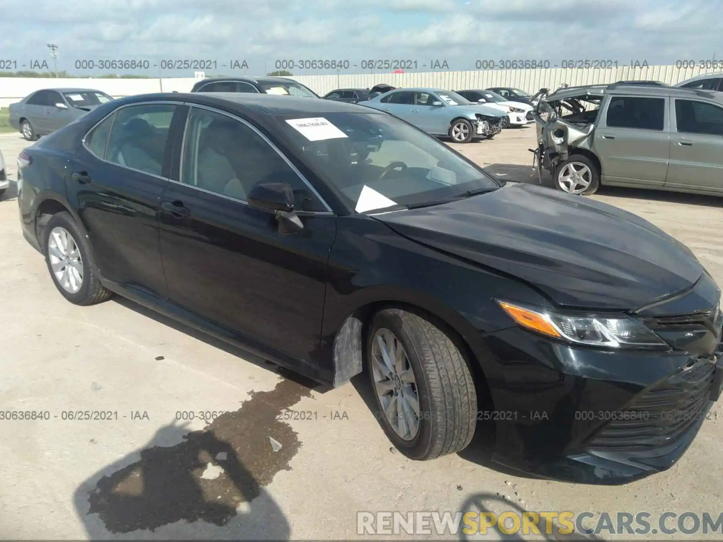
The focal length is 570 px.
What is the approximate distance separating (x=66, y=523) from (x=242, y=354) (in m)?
1.53

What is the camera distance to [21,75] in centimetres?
7092

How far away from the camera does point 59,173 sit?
422 cm

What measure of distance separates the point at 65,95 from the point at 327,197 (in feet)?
48.8

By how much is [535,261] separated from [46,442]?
258 cm

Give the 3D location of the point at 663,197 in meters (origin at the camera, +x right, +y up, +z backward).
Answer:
(4.78, 1.17, -8.97)

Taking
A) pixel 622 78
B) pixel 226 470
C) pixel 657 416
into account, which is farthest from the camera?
pixel 622 78

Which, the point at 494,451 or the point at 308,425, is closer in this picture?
the point at 494,451

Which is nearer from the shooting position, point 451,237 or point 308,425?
point 451,237

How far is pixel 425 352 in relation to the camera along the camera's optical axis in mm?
2462

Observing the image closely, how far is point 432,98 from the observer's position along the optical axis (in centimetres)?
1706

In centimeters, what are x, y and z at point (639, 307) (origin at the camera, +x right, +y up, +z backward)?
(111, -15, -227)

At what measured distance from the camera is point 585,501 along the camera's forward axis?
255cm

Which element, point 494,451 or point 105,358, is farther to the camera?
point 105,358

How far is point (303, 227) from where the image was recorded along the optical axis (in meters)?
2.82

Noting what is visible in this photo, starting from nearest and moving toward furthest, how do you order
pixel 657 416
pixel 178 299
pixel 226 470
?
pixel 657 416 < pixel 226 470 < pixel 178 299

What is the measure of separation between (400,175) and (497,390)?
4.82 feet

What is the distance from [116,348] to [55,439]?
38.7 inches

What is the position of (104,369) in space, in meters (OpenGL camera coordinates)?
(-1.63, -0.62, -3.63)

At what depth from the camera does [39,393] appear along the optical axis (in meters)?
3.36

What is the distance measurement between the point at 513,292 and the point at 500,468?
98 centimetres

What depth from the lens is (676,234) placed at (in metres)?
6.60

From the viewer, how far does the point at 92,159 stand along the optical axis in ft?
13.3
